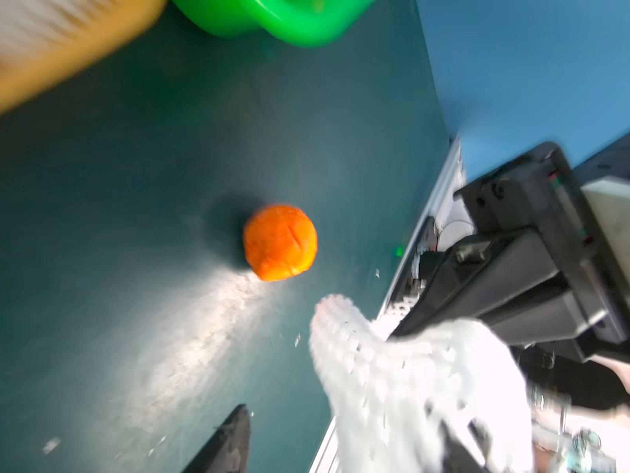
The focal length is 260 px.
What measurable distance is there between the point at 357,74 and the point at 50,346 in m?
0.36

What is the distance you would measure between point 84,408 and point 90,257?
8.8cm

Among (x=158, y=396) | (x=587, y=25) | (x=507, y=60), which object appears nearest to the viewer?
(x=158, y=396)

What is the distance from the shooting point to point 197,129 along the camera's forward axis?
0.21 metres

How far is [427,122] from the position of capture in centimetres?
46.3

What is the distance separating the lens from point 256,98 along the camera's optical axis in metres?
0.24

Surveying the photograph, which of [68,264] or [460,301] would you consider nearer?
[460,301]

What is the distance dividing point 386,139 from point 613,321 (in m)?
0.32

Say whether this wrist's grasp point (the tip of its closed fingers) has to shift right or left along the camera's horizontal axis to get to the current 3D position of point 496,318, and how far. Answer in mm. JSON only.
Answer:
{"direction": "right", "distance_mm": 81}

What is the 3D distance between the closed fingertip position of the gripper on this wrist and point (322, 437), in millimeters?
300

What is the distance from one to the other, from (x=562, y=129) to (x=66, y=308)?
0.70 metres

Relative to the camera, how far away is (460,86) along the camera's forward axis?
0.49m

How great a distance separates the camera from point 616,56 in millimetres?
364

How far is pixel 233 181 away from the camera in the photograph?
0.749ft

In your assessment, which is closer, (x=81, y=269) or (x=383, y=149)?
(x=81, y=269)

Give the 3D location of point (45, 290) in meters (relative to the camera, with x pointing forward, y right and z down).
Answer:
(0.157, -0.149, 0.028)

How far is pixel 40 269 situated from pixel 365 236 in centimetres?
30.1

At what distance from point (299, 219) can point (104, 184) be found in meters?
0.13

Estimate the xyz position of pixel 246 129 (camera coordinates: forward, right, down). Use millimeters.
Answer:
(233, -57, -84)

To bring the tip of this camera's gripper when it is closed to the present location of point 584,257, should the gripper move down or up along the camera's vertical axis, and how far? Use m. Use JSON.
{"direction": "up", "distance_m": 0.046}

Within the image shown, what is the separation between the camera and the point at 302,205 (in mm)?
280

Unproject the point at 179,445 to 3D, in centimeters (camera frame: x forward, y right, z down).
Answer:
(20.9, -10.6, 15.4)

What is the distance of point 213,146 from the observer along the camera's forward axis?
8.47 inches

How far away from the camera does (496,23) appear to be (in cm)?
41.0

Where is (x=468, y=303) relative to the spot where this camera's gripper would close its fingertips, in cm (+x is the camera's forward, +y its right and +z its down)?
(3.2, 6.9, -2.4)

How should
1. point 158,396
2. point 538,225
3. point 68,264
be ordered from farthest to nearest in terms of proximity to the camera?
1. point 158,396
2. point 68,264
3. point 538,225
